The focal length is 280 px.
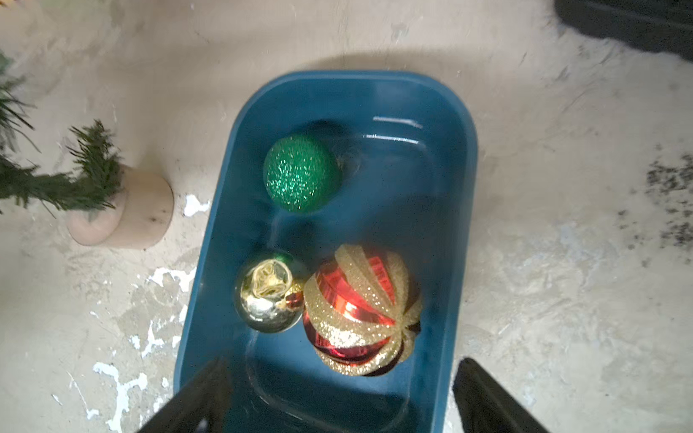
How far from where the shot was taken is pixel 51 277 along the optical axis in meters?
0.319

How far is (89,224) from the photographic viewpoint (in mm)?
249

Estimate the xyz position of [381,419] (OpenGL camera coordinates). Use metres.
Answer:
(0.025, -0.137, -0.206)

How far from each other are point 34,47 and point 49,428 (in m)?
0.475

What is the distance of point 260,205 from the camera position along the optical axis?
234 millimetres

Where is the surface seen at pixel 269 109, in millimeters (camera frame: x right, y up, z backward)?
(-58, 75, -213)

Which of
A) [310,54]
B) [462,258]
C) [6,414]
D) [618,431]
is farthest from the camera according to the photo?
[6,414]

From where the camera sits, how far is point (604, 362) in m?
0.182

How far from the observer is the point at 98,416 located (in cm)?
27.3

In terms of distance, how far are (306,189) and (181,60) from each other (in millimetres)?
251

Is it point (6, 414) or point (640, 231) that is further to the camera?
point (6, 414)

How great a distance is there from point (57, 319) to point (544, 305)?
1.546 feet

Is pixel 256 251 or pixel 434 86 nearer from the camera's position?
pixel 434 86

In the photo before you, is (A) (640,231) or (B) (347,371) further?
(A) (640,231)

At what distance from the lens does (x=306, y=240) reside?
242mm

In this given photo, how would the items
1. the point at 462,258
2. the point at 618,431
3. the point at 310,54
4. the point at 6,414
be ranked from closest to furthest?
the point at 462,258 < the point at 618,431 < the point at 310,54 < the point at 6,414

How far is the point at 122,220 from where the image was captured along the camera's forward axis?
0.245 meters

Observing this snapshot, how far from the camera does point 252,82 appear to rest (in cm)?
28.9

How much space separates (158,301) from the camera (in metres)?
0.276

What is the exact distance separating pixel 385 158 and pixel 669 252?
7.49 inches

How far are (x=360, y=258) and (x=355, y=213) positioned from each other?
0.068m

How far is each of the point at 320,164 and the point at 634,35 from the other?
0.228 m

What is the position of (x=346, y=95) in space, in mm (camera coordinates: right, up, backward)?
(0, 82, -207)
